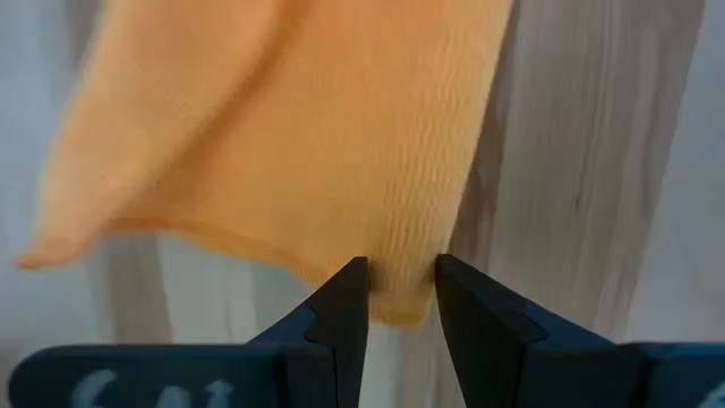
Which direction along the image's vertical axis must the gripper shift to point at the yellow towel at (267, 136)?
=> up
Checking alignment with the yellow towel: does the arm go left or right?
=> left
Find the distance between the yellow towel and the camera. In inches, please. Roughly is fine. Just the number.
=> 5
